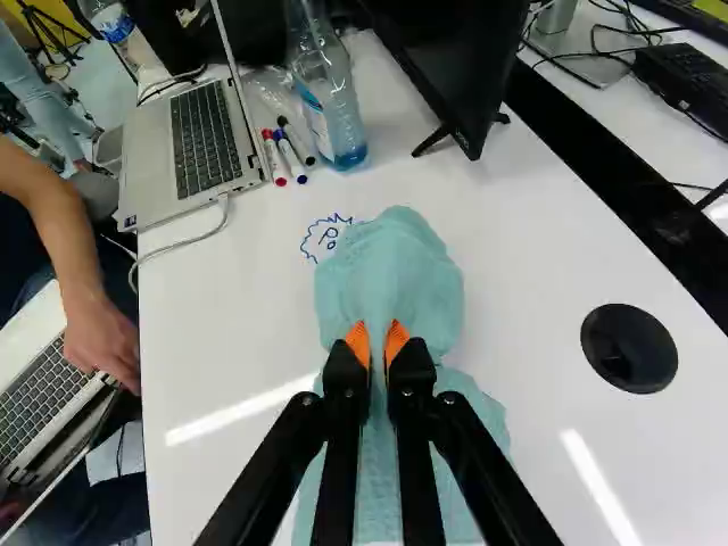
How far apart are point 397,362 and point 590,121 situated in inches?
18.83

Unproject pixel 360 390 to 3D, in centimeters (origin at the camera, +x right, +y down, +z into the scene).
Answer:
(-0.6, 4.7, 12.0)

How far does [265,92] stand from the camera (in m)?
0.490

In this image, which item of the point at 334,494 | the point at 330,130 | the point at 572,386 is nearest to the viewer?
the point at 334,494

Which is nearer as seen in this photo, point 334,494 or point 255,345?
point 334,494

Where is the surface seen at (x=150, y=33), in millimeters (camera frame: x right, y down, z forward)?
(-413, -462, 477)

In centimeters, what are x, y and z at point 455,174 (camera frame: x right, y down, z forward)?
(11.3, -15.2, 37.7)

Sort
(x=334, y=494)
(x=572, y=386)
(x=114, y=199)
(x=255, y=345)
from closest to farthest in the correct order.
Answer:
1. (x=334, y=494)
2. (x=572, y=386)
3. (x=255, y=345)
4. (x=114, y=199)

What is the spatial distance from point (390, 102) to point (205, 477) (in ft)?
1.842

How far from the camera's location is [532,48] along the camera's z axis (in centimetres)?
45.3

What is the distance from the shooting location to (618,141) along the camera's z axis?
1.190ft

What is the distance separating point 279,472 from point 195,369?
0.269 meters

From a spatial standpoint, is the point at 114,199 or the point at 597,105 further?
the point at 114,199

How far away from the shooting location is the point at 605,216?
0.327 meters

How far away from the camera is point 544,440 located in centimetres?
24.3

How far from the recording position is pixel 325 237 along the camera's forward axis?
14.09 inches

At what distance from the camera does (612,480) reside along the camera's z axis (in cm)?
22.6

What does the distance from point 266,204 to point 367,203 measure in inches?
5.84

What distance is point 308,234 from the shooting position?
0.362 meters

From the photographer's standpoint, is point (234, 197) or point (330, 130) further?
point (234, 197)

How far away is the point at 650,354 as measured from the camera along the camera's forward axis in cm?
26.1

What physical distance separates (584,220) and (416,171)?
0.721ft

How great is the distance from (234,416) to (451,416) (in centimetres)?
25.4
